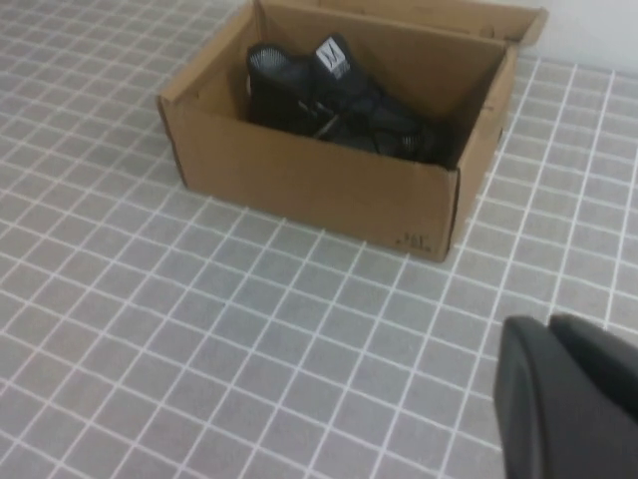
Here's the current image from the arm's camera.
Which one is less deep in the scene, the spot at [114, 392] or the spot at [434, 108]?
=> spot at [114, 392]
Which one is less deep in the scene, the spot at [558, 337] or the spot at [221, 344]?
=> spot at [558, 337]
Which one is less deep in the scene, the spot at [131, 297] or the spot at [594, 375]?
=> spot at [594, 375]
Let me check the distance from the spot at [434, 108] to the spot at [594, 375]. (in mm)
=> 673
How far apart, point to point, are the spot at [527, 223] and the spot at [131, 297]? (in mm)
=> 424
At what distance from the camera does the spot at [527, 223] appear? (in mm)
=> 646
